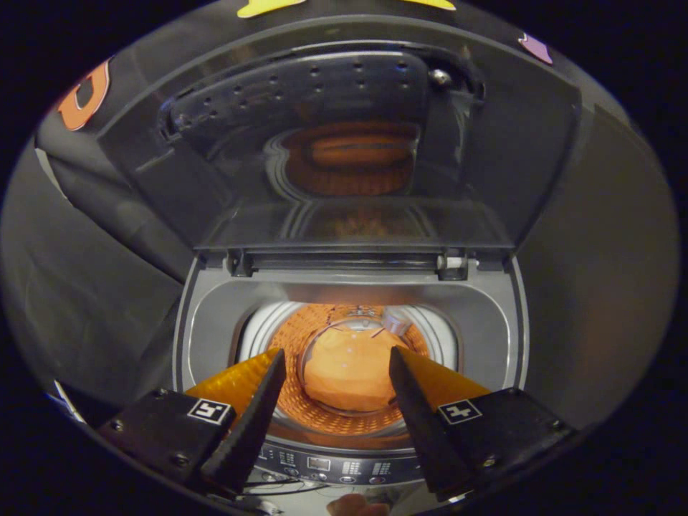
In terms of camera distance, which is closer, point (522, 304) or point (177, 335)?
point (522, 304)

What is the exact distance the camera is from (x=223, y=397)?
7.6 centimetres

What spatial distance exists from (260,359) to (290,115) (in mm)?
169

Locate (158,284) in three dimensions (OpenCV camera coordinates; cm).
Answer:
(-78.9, 12.9, 73.4)

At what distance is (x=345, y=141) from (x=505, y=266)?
19.2 centimetres

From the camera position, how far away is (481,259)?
192 millimetres

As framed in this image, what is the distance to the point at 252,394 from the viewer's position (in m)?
0.085

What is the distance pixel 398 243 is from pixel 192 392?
19.5 cm

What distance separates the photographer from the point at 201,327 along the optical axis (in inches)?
8.90

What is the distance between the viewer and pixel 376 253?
0.212 meters

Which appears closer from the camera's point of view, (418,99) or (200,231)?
(418,99)

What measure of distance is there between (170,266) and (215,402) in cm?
99.1

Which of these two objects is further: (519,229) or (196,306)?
(196,306)

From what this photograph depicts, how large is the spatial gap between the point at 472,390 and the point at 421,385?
2.7cm

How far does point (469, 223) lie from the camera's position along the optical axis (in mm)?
164

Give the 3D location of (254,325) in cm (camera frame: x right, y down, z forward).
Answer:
(-11.9, 10.2, 27.8)

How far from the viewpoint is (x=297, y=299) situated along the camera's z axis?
0.866 ft

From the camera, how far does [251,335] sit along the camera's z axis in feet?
0.902

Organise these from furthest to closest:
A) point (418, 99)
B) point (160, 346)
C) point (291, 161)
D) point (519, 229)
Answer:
point (160, 346), point (519, 229), point (291, 161), point (418, 99)

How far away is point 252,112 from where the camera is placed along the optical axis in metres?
0.099

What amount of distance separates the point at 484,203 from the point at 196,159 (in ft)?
0.703

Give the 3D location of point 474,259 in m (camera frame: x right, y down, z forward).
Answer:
(0.124, 0.001, 0.194)

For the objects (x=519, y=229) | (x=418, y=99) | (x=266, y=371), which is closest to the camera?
(x=418, y=99)
